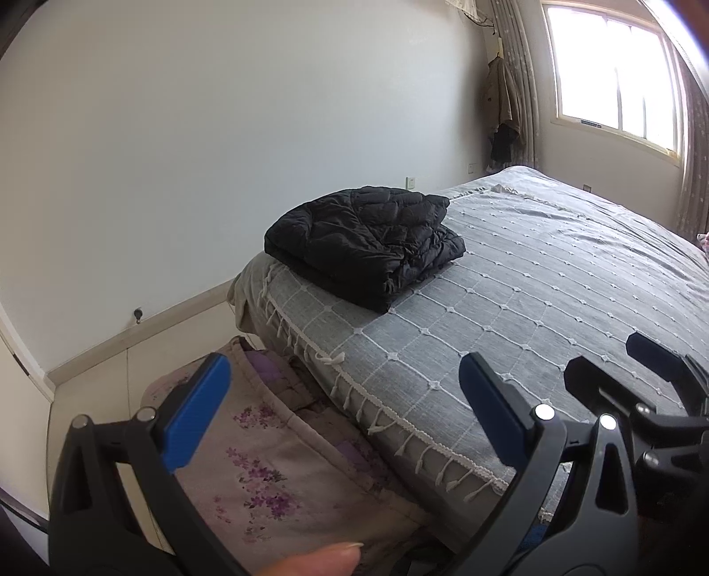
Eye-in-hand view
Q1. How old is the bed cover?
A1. The photo can't show how old the bed cover is.

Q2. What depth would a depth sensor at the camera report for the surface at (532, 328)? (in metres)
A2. 0.339 m

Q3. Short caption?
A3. Grippers beside a bed in a bedroom

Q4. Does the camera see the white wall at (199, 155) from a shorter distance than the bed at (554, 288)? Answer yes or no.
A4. No

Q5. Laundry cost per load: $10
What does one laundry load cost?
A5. $10

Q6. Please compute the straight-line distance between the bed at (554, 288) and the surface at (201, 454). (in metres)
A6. 0.652 m

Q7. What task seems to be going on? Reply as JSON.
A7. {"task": "possibly handling or tidying bedding in a bedroom"}

